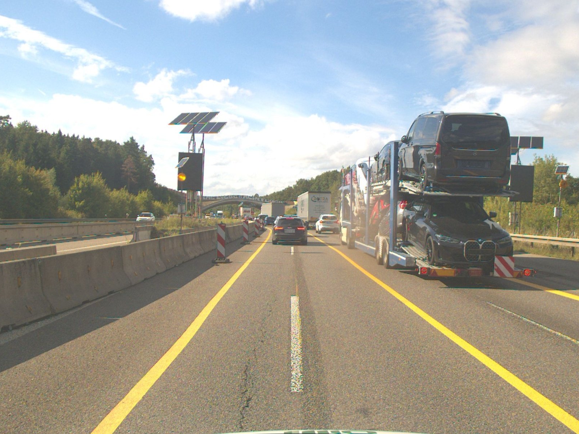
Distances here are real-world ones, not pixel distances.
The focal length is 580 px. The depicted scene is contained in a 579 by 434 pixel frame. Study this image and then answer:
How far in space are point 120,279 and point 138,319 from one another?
10.8ft

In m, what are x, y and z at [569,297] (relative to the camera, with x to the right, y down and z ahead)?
(5.47, 1.50, 11.35)

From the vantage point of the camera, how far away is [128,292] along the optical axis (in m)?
11.6

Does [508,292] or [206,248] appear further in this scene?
[206,248]

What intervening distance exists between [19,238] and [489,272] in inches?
810

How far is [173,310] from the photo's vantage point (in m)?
9.40

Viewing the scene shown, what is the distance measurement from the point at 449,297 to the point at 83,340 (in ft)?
22.5

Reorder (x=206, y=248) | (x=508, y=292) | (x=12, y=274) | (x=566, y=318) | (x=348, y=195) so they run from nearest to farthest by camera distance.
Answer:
(x=12, y=274) → (x=566, y=318) → (x=508, y=292) → (x=206, y=248) → (x=348, y=195)

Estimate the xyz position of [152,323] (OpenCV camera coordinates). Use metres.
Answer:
(-1.92, 1.43, 8.26)

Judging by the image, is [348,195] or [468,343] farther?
[348,195]

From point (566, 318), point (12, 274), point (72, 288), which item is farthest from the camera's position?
point (72, 288)

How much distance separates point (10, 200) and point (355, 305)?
170 feet

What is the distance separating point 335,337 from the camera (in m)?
7.24

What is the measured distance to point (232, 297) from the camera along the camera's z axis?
35.1ft

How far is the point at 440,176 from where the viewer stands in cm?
1300

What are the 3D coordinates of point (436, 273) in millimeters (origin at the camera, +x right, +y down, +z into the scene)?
(3144, 1156, 12461)

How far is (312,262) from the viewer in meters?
18.9

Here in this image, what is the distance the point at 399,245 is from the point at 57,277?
31.2 feet

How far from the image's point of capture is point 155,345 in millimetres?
6876

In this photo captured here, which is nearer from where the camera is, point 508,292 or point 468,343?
point 468,343

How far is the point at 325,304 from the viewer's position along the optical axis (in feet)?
33.3

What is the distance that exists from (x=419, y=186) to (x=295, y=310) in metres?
6.12

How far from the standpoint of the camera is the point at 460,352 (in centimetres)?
661
